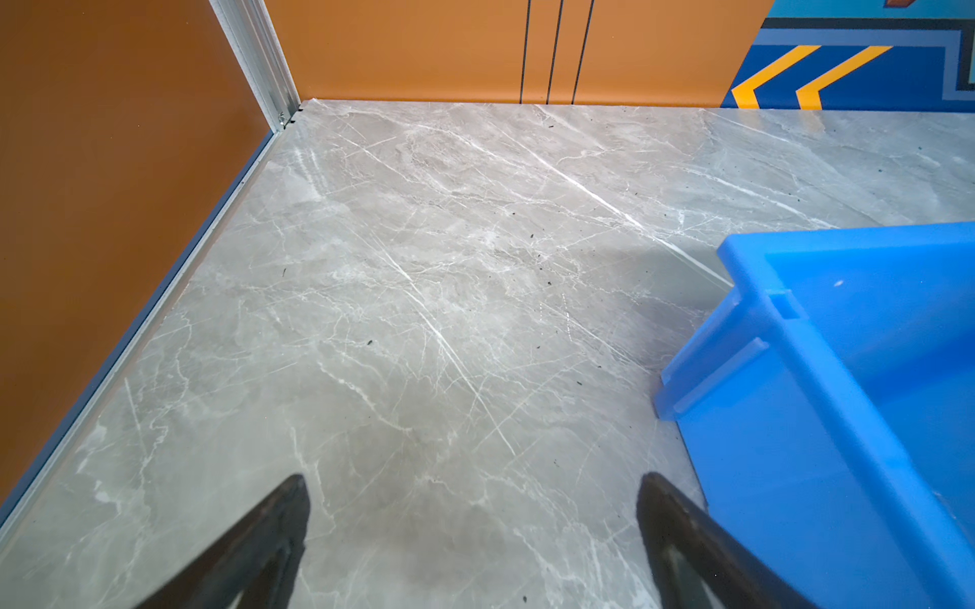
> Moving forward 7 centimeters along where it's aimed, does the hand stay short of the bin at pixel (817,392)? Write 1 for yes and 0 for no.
0
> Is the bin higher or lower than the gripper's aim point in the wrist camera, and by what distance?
1 centimeter up.
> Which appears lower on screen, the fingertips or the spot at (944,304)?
The fingertips are lower in the image.
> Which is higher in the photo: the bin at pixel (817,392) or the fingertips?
The bin at pixel (817,392) is higher in the photo.
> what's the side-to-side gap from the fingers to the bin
12 centimeters right.
